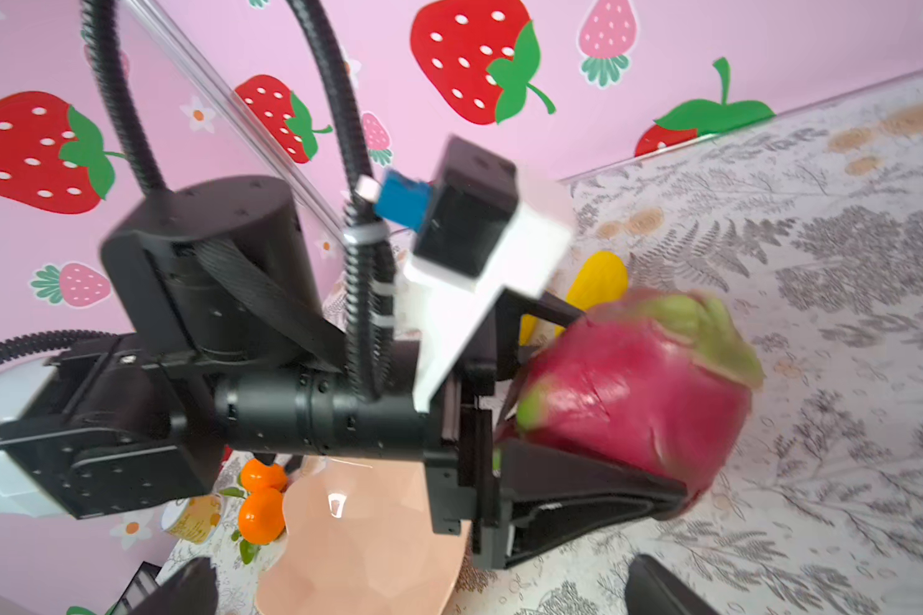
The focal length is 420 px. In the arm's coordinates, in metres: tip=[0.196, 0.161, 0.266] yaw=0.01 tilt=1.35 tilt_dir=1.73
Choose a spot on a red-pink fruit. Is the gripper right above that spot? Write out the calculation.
Red-pink fruit: pixel (637, 390)
Going straight down, the gripper lands: below the image
Offset right in the image ≈ 0.059 m
Offset up in the image ≈ 0.077 m
Image right, in the arm's axes = (cos(yaw), sin(yaw)) = (cos(0.01), sin(0.01)) = (1.000, 0.010)
Image up, in the arm's axes = (-sin(yaw), cos(yaw)) = (-0.010, 1.000)
Move = offset right × image right + offset up × image up = 0.059 × (1.000, 0.010) + 0.077 × (-0.010, 1.000) = (0.058, 0.078) m
Target = tip + move = (0.196, 0.161) + (0.058, 0.078) = (0.254, 0.239) m
Distance to move = √(0.058² + 0.078²) = 0.097 m
Lined up (within 0.02 m)? 0.097 ≥ 0.02, so no
